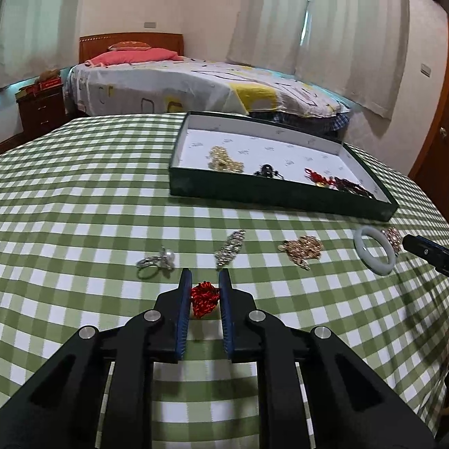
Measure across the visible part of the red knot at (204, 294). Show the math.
Physical size ≈ 2.0 cm
Edges: (202, 281), (208, 314)
Apparent size = √((208 - 202)² + (314 - 281)²) = 34 px
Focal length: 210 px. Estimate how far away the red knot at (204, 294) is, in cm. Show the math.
Distance from the camera = focal length · physical size / apparent size = 210 · 2.0 / 34 = 12.4 cm
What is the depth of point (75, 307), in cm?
12.4
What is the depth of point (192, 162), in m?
0.27
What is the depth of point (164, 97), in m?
0.65
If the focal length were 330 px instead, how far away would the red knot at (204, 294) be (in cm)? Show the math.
Distance from the camera = focal length · physical size / apparent size = 330 · 2.0 / 34 = 19.4 cm
